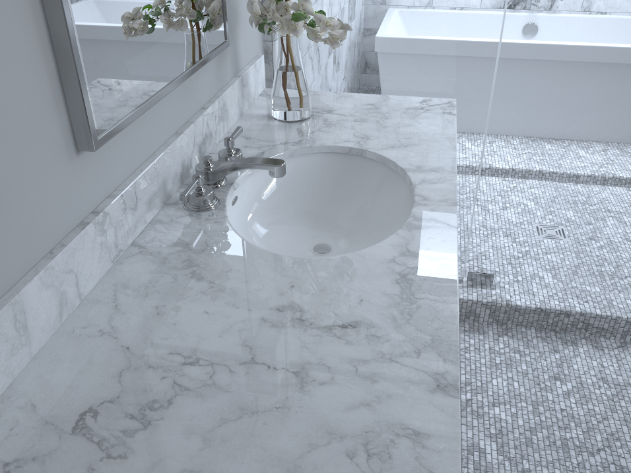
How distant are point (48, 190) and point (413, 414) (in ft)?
2.06

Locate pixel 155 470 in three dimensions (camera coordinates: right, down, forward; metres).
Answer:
(-0.19, 0.28, 0.70)

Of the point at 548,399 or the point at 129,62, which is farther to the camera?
the point at 548,399

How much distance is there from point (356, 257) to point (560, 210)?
3.38 m

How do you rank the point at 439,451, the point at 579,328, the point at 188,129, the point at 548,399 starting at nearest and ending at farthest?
the point at 439,451
the point at 188,129
the point at 548,399
the point at 579,328

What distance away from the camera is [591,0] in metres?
5.05

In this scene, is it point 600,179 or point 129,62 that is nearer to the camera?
point 129,62

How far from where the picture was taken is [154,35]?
3.69 ft

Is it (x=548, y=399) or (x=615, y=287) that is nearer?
(x=548, y=399)

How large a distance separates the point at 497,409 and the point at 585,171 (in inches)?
114

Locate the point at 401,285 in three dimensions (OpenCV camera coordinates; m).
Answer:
(0.15, 0.08, 1.01)

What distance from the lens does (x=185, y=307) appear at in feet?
3.16

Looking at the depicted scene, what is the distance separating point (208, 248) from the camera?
1.12 meters

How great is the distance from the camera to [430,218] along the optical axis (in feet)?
3.96

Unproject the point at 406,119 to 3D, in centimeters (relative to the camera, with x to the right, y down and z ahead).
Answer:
(26, -34, 168)

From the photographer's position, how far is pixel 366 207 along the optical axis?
146 cm

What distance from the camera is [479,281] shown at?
7.50 ft

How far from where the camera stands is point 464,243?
13.1ft

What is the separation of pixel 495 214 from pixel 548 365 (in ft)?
7.13

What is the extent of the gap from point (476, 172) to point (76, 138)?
3.89 meters

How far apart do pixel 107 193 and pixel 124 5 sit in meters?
0.33

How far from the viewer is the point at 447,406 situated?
784 mm

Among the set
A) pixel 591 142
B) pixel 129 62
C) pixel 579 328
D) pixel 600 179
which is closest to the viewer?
pixel 129 62
